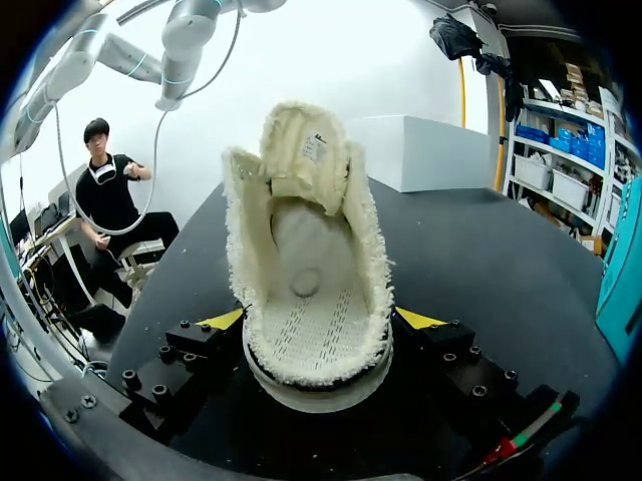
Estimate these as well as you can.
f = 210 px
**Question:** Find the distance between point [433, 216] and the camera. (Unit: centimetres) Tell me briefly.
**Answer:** Estimated at 26.4 cm.

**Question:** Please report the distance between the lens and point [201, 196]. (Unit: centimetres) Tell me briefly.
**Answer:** 145.1 cm from the camera.

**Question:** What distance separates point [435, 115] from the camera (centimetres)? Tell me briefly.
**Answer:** I'd say 143.0 cm.

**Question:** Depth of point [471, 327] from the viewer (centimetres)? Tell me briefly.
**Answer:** 10.7 cm, roughly.

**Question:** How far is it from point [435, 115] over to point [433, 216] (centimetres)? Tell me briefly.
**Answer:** My estimate is 177.4 cm.

